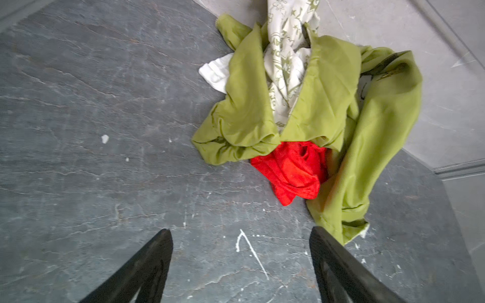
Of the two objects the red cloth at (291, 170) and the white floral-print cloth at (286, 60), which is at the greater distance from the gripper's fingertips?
the white floral-print cloth

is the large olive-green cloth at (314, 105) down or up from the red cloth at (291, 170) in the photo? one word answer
up

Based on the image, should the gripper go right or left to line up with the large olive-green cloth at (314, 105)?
right

